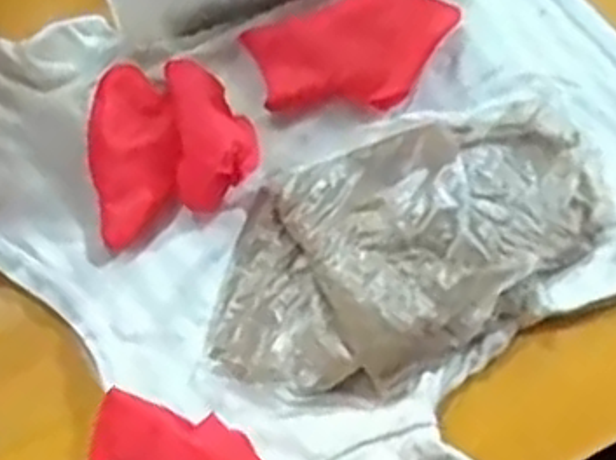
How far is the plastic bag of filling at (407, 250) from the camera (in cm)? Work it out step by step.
Opposite edges: (209, 349), (604, 185)
Physical span ~ 18.8 cm
Span in the image = sqrt((604 - 209)**2 + (349 - 185)**2) = 428 px
Focal length ~ 1050 px
Depth = focal length * physical span / span in the image = 1050 * 18.8 / 428 = 46.1 cm
